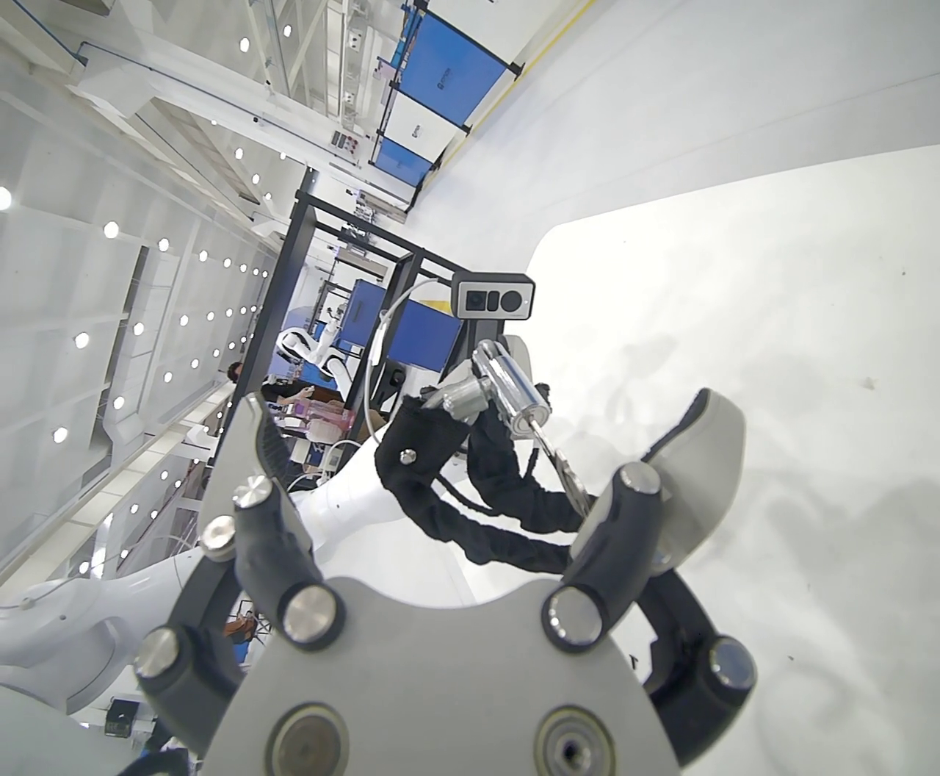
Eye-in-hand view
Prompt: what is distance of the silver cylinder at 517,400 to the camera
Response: ~5.8 in.

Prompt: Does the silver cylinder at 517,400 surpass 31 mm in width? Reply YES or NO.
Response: NO.

